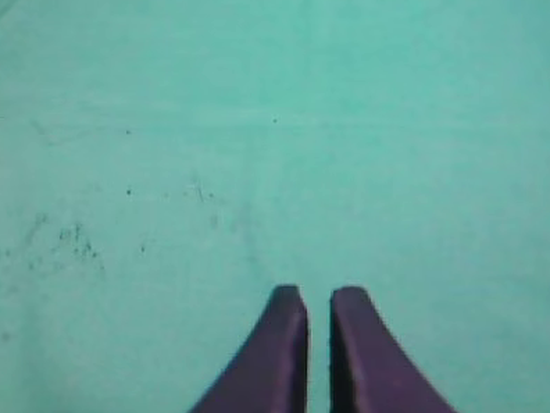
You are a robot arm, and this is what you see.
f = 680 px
1. is the camera less than 80 centimetres away from the spot at pixel <145, 75>
True or false?
True.
2. the spot at pixel <261, 17> or the spot at pixel <253, 217> nearer to camera
The spot at pixel <253, 217>.
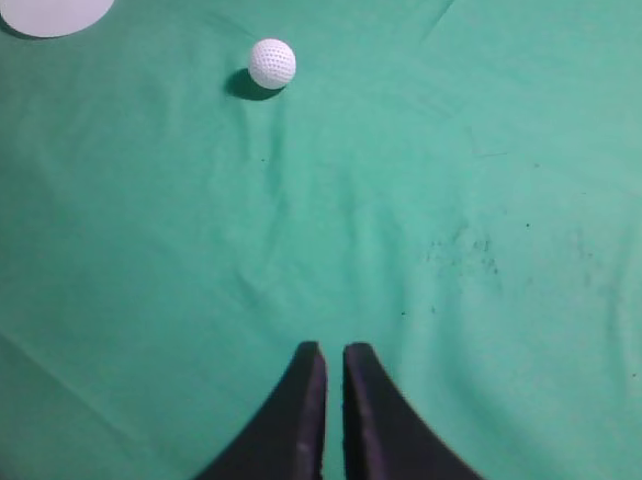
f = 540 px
3. is the camera less than 30 centimetres away from the spot at pixel <75, 132>
True or false?
False.
4. the spot at pixel <614, 356> or the spot at pixel <304, 409> nearer to camera
The spot at pixel <304, 409>.
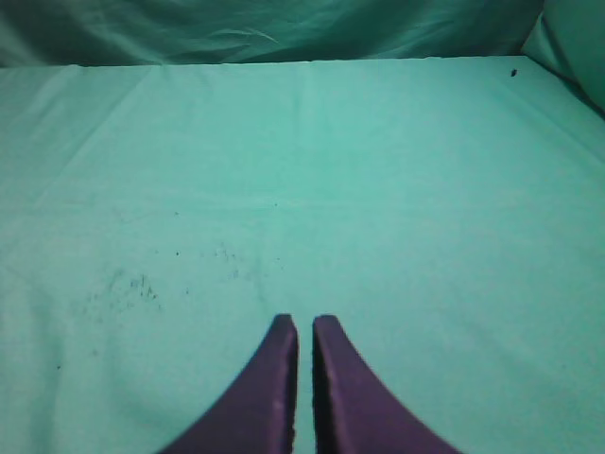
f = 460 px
5. is the camera less than 30 centimetres away from the spot at pixel <569, 115>
True or false?
False.
6. the spot at pixel <348, 341> or the spot at pixel <547, 70> nearer to camera
The spot at pixel <348, 341>.
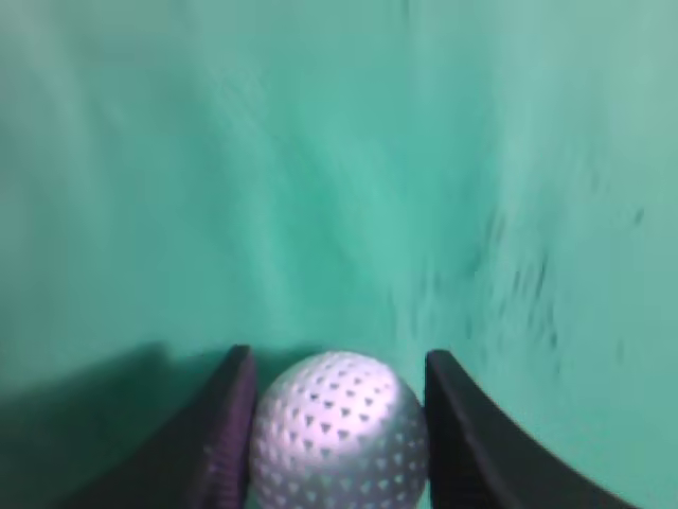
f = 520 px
7. is the camera less than 40 centimetres away from the spot at pixel <273, 207>
True or false?
True.
